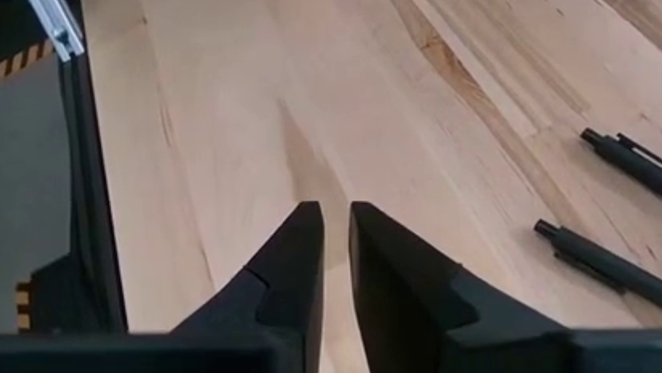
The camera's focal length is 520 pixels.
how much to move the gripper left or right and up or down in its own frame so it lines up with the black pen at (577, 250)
Right by 0.111 m, then down by 0.070 m
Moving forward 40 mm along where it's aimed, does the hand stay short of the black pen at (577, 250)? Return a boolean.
True
